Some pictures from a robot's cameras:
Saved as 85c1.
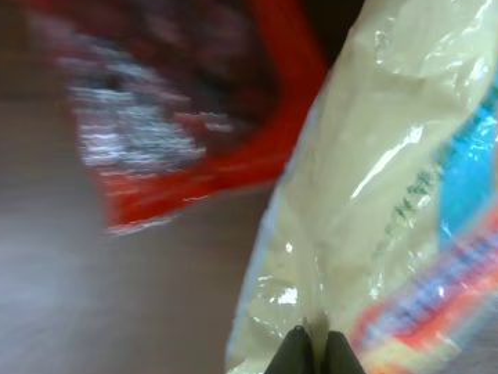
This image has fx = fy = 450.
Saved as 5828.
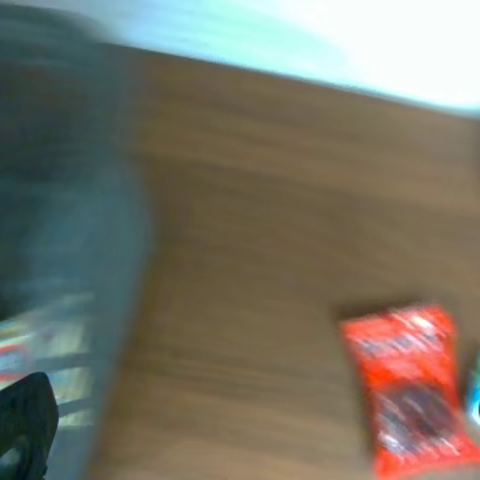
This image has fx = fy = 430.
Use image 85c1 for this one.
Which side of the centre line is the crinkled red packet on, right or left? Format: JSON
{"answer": "left"}
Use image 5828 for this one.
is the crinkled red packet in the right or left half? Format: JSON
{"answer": "right"}
